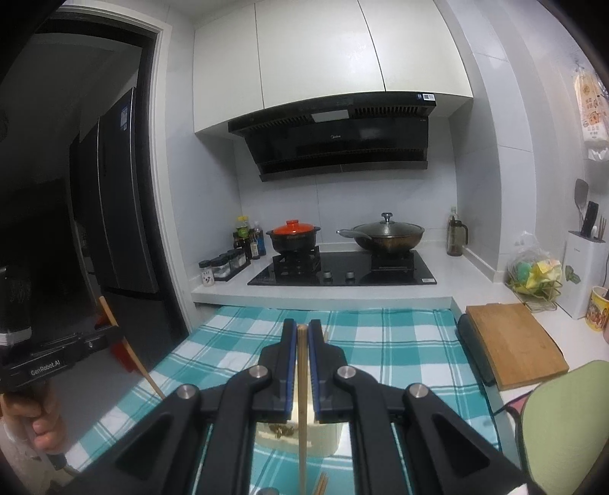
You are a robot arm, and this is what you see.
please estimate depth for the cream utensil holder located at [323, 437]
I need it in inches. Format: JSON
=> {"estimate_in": 10.7}
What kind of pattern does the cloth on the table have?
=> Teal and white checks
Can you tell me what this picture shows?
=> A gripper holds a wooden stick over a cloth-covered surface in a kitchen, with a stove, two pots and a range hood behind it and a second hand-held gripper at the left.
